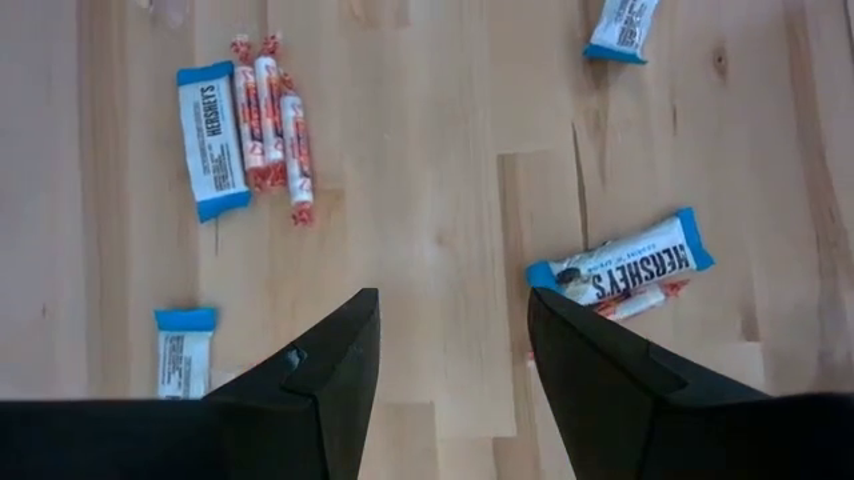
Width across the blue-ended white candy bar at (211,140), please. No need to be exact. Use a full sentence.
For the blue-ended white candy bar at (211,140), the width is 3 centimetres.
What would the blue-ended white candy bar at (211,140) measure tip to tip? No need to be exact. Use a full sentence.
At its longest, the blue-ended white candy bar at (211,140) measures roughly 9 centimetres.
